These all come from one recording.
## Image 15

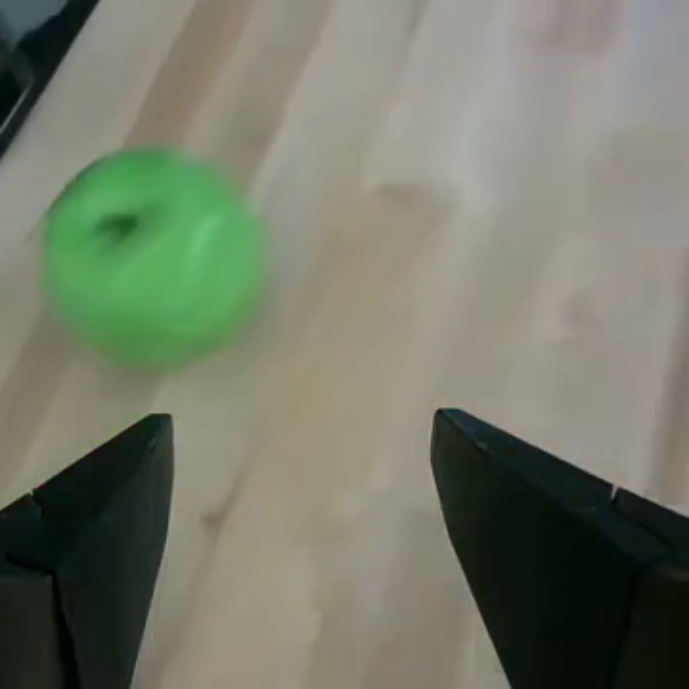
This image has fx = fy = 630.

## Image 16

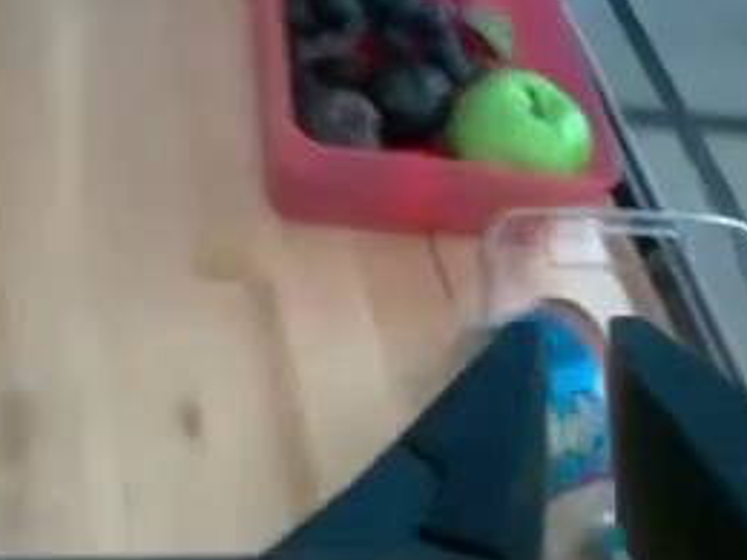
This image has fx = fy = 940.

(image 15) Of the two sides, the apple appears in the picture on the left.
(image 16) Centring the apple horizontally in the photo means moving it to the left.
